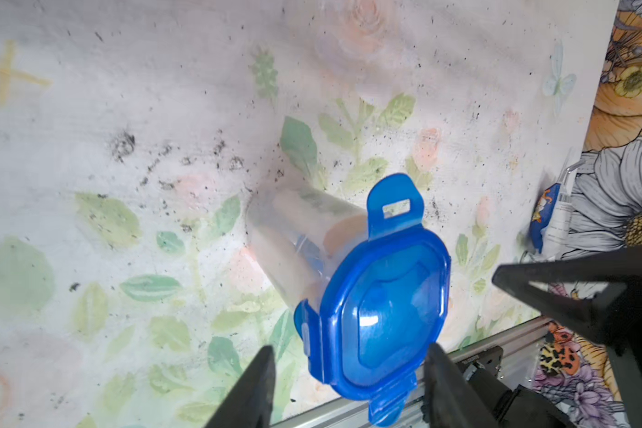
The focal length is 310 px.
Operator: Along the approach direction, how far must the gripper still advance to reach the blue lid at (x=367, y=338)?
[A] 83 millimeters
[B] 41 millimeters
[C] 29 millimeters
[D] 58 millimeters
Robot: B
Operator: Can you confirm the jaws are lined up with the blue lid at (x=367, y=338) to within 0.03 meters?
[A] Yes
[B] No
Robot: B
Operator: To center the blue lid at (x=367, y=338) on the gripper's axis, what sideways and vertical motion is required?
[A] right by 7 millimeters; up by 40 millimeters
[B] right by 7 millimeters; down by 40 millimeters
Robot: B
